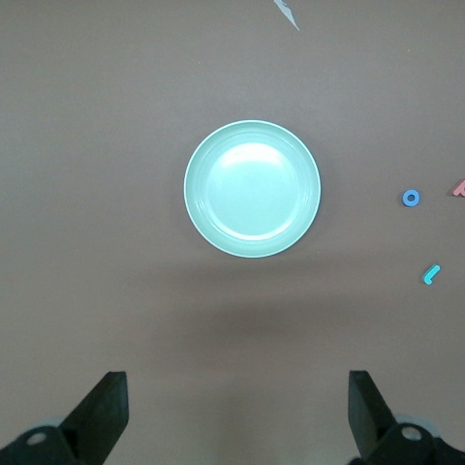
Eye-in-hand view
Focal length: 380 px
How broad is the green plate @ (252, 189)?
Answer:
19.8 cm
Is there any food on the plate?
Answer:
No, the plate is empty.
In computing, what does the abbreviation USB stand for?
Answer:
Universal Serial Bus
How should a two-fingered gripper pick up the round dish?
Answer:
It should grip the dish gently by its rim and keep it level while lifting.
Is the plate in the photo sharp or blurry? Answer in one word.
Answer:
Sharp
